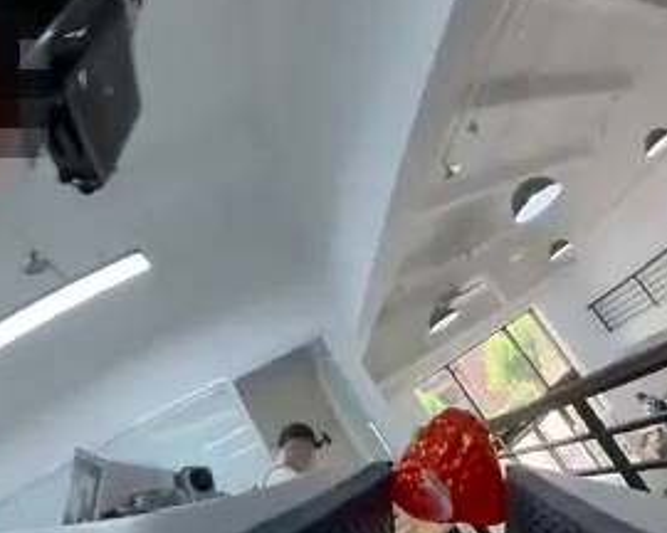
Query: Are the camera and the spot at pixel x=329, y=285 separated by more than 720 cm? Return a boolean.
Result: false
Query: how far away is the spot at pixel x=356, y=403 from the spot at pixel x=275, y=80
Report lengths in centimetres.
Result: 257.7 cm
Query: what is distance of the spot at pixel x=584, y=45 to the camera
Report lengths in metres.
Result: 3.283 m
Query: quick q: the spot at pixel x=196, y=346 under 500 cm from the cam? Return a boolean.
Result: true
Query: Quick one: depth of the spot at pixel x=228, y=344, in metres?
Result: 3.238 m
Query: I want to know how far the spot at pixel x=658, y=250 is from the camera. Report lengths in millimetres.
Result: 4678 mm
